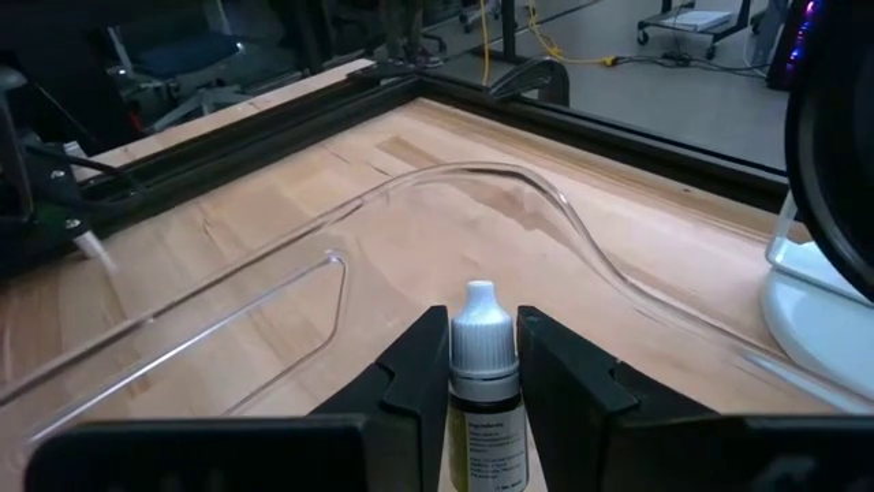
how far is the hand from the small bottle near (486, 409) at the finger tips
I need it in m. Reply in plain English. The small bottle near (486, 409) lies roughly 0.022 m from the fingertips.
